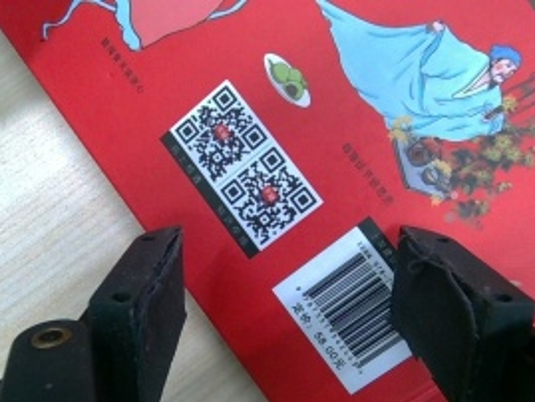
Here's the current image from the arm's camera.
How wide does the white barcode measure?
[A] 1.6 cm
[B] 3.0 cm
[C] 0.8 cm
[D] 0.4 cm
[B] 3.0 cm
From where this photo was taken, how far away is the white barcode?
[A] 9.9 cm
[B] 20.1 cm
[A] 9.9 cm
